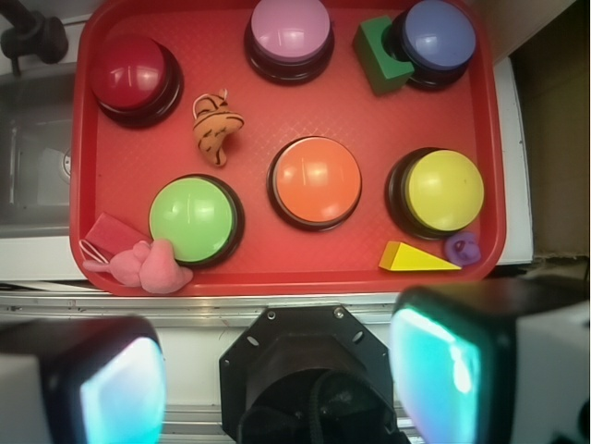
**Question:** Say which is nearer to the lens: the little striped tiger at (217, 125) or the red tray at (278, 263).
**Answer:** The little striped tiger.

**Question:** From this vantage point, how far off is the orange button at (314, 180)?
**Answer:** About 257 mm.

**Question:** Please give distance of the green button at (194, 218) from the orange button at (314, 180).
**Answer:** About 106 mm.

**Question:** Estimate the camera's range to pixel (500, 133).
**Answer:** About 286 mm.

